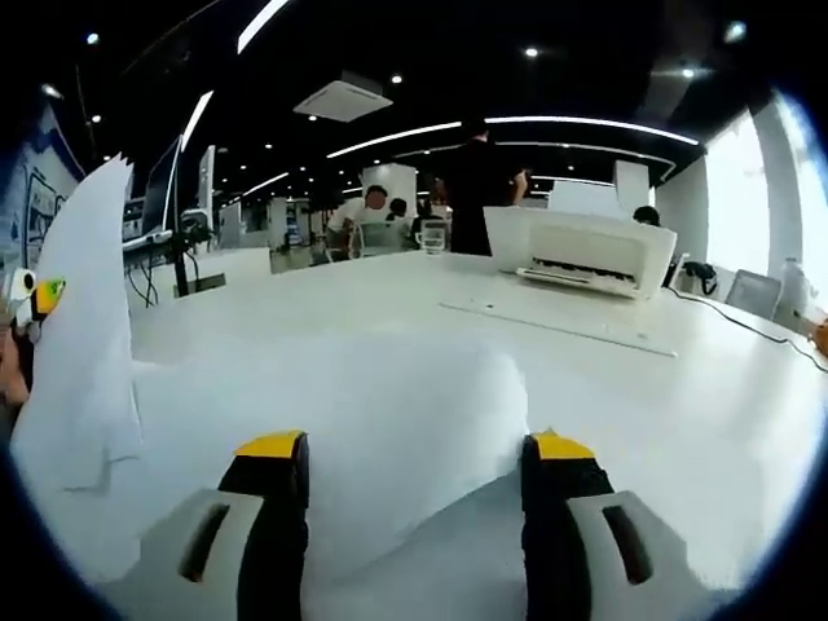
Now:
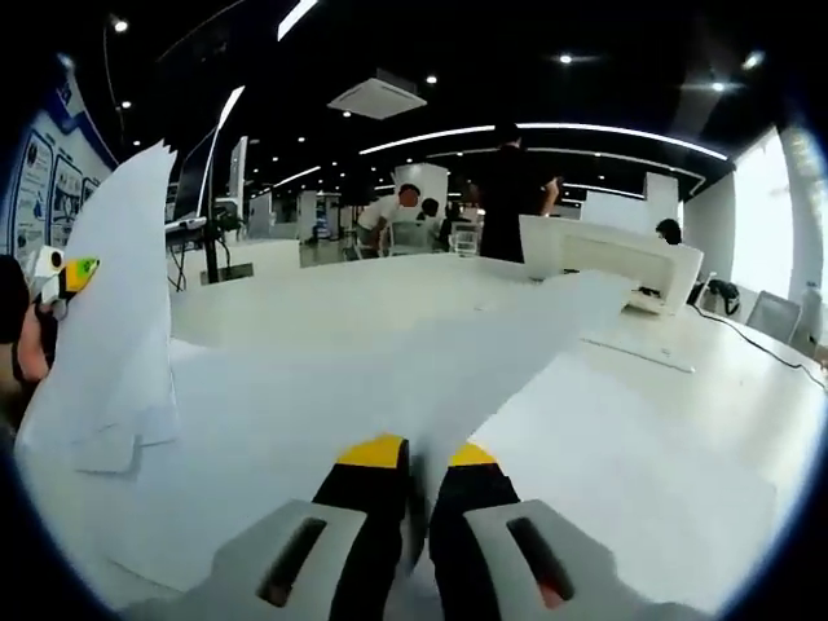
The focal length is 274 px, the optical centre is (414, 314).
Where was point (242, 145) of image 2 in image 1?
[210, 155]
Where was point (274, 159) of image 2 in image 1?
[243, 168]
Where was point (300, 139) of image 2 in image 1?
[268, 145]
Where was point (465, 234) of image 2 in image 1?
[432, 231]
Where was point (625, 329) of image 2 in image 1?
[598, 316]
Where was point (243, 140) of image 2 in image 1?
[211, 149]
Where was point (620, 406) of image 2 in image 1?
[594, 395]
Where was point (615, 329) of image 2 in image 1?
[587, 316]
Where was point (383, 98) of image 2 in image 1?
[349, 101]
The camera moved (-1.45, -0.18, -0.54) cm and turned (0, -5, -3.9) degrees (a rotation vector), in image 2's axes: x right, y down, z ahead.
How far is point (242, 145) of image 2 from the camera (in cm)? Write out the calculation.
Match in image 1: (210, 155)
Lens distortion: too large to triangulate
Depth ≈ 227.4 cm
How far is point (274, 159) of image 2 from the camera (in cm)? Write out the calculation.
Match in image 1: (243, 168)
Lens distortion: too large to triangulate
Depth ≈ 438.9 cm
